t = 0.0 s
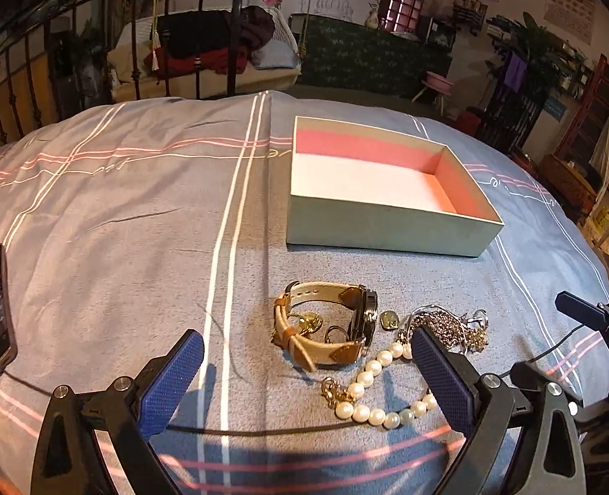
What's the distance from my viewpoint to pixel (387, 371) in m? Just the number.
0.14
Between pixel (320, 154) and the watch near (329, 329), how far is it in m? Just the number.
0.22
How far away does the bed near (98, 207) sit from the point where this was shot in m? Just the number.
0.21
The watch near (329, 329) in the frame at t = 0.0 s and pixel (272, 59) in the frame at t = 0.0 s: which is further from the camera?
pixel (272, 59) in the frame at t = 0.0 s
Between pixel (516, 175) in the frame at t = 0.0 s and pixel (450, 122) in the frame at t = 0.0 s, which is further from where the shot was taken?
pixel (450, 122) in the frame at t = 0.0 s
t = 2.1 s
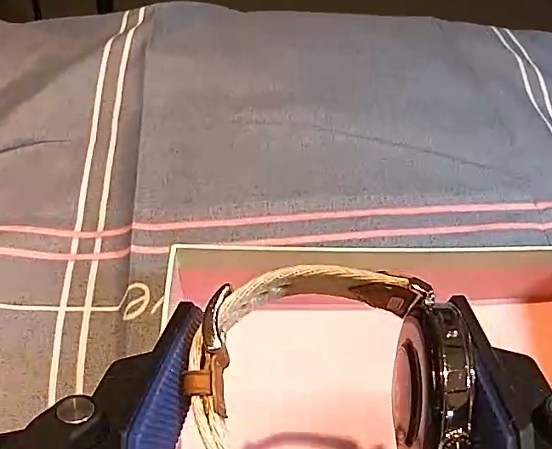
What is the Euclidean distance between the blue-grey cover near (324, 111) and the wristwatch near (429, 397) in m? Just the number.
0.25
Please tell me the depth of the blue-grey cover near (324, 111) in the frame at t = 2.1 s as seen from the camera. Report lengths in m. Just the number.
0.33
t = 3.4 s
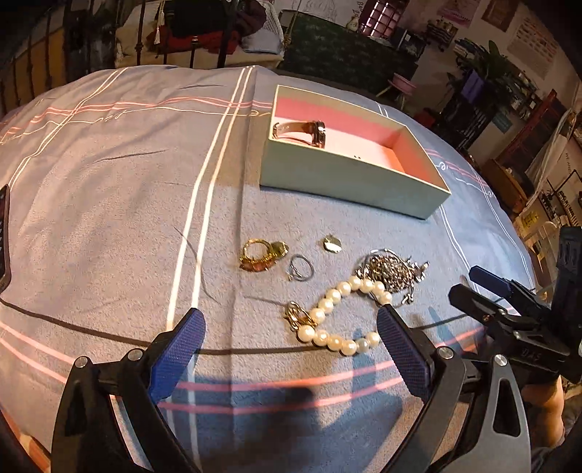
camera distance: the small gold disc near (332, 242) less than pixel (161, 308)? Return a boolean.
False
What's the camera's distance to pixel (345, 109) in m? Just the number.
0.26
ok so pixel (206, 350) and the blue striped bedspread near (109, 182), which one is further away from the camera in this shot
blue striped bedspread near (109, 182)
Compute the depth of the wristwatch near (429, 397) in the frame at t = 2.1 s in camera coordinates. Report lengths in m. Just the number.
0.10
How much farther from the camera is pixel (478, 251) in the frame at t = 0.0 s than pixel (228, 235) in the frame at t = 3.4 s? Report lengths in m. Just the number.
0.06
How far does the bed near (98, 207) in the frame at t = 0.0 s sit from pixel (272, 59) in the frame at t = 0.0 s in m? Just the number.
1.43
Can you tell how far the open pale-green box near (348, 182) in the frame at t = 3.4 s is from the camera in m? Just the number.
0.19
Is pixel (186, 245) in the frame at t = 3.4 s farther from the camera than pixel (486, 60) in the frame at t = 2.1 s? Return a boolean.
False
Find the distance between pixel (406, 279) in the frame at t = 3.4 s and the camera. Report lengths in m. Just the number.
0.17
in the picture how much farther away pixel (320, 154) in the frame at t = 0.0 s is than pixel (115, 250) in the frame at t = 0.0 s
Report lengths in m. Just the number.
0.12
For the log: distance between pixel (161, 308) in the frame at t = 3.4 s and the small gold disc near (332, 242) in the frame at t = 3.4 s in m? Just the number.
0.13
